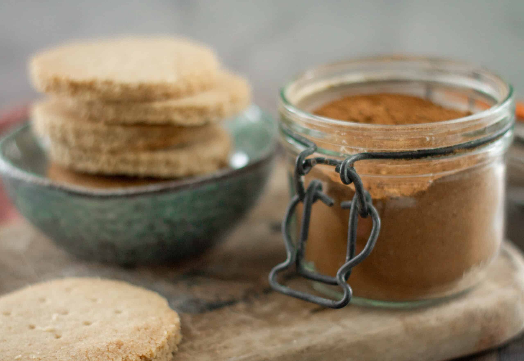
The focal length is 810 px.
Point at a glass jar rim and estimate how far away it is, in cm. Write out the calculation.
Position in the image: (386, 127)
Edges: (279, 97), (512, 91)
Size in pixels = √((512 - 279)² + (97 - 91)²) = 233 px
True size ≈ 8.1 cm
Depth = focal length × true size / size in pixels = 810 × 8.1 / 233 = 28.2 cm
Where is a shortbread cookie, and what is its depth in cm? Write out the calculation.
Position in the image: (173, 108)
Edges: (68, 107), (250, 99)
Size in pixels = √((250 - 68)² + (107 - 99)²) = 182 px
True size ≈ 7.1 cm
Depth = focal length × true size / size in pixels = 810 × 7.1 / 182 = 31.6 cm
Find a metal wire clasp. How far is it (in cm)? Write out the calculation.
Position in the image: (308, 201)
Edges: (316, 303), (332, 159)
Size in pixels = √((332 - 316)² + (303 - 159)²) = 145 px
True size ≈ 4.9 cm
Depth = focal length × true size / size in pixels = 810 × 4.9 / 145 = 27.4 cm
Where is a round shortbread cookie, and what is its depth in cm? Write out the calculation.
Position in the image: (125, 69)
Edges: (29, 69), (218, 66)
Size in pixels = √((218 - 29)² + (69 - 66)²) = 189 px
True size ≈ 7.5 cm
Depth = focal length × true size / size in pixels = 810 × 7.5 / 189 = 32.1 cm
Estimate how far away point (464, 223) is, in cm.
27.5
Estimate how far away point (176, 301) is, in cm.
30.6
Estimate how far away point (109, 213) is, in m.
0.308
